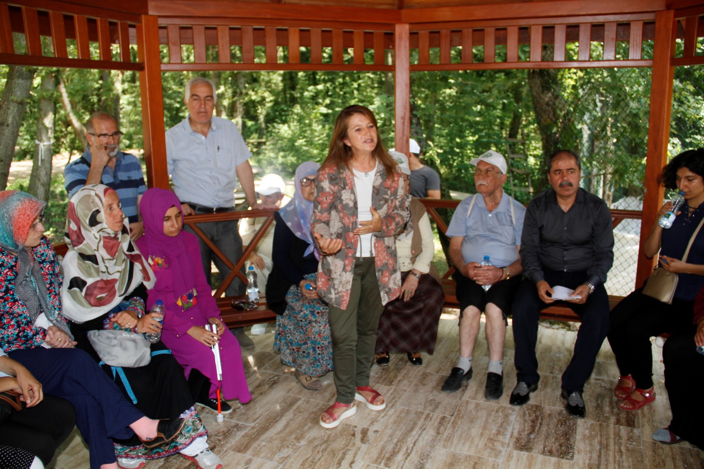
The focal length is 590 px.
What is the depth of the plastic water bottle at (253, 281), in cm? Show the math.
Endpoints: (251, 263), (252, 301)
Physical span ≈ 28.6 cm
Span in the image = √((252 − 251)² + (301 − 263)²) = 38 px
Depth = focal length × physical span ÷ span in the image = 590 × 28.6 ÷ 38 = 444.1 cm
